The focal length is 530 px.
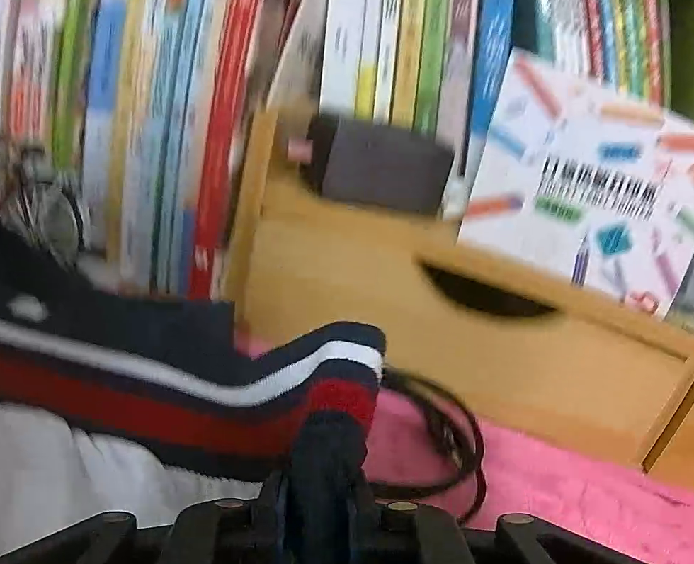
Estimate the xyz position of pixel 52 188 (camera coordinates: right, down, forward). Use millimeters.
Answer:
(-188, -67, 303)

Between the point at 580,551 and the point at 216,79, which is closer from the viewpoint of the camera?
the point at 580,551

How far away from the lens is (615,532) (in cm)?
21.7

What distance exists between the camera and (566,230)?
228mm

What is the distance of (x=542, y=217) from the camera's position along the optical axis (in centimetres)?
22.9

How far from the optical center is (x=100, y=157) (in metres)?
0.288

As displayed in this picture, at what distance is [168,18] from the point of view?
24.9cm

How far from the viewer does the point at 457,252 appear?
9.23 inches

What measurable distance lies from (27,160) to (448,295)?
0.275 metres

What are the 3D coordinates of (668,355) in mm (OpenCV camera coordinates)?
(155, 30, 220)

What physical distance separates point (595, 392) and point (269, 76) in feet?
0.752

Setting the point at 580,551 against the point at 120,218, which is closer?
the point at 580,551

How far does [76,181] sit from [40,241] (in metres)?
0.046

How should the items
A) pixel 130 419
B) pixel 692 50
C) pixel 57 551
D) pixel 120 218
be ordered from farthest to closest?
pixel 120 218 > pixel 692 50 > pixel 130 419 > pixel 57 551

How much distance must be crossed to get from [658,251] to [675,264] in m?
0.012

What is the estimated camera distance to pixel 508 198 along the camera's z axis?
0.756 feet

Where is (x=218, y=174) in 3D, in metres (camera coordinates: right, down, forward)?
(-0.066, -0.057, 0.269)

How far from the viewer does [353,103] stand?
0.277 m

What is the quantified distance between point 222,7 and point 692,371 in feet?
0.975

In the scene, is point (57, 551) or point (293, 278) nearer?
point (57, 551)

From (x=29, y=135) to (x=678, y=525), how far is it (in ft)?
1.474

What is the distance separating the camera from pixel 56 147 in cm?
29.5

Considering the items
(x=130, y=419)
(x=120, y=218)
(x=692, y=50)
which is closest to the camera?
(x=130, y=419)
